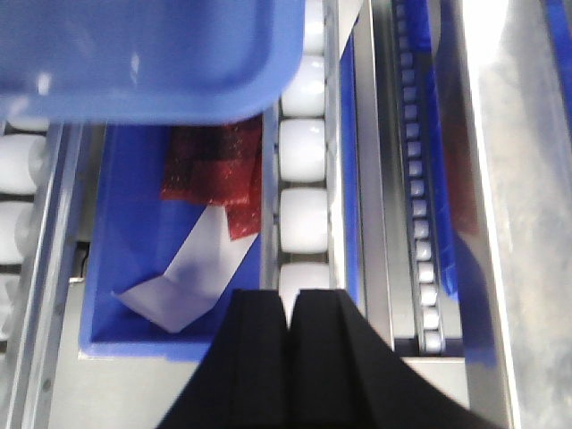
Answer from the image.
front-most of the point at column 123, row 68, the point at column 264, row 410 = point at column 264, row 410
depth of the point at column 246, row 411 (meters) = 0.068
range to the point at column 283, row 220 (meters) = 0.215
lens-to-point at column 147, row 151 distance (meters) = 0.716
distance the point at column 283, row 220 to the point at column 264, row 410 (meters) = 0.148
the point at column 559, row 44 depth (from camera) (meters) = 0.196
distance from the point at column 147, row 151 to the point at column 246, row 411 (meters) = 0.691
distance camera to the point at column 332, row 165 (meters) = 0.218
